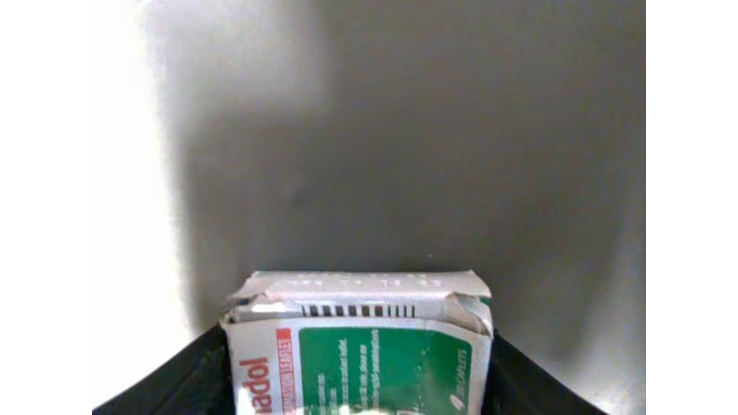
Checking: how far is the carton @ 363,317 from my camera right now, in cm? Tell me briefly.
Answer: Maybe 7.1 centimeters.
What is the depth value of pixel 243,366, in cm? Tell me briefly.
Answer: Roughly 7.2 centimeters.
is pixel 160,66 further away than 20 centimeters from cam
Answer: no
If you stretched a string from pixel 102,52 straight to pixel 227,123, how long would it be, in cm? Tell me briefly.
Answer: Best guess: 3.0 centimeters.
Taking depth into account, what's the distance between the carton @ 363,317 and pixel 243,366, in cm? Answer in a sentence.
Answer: It comes to 2.6 centimeters.
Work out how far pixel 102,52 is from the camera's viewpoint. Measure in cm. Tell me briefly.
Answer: Somewhere near 7.6 centimeters.
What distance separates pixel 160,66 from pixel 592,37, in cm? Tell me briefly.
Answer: About 8.8 centimeters, straight-line.
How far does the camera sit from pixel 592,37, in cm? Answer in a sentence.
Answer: It's roughly 7.5 centimeters from the lens.
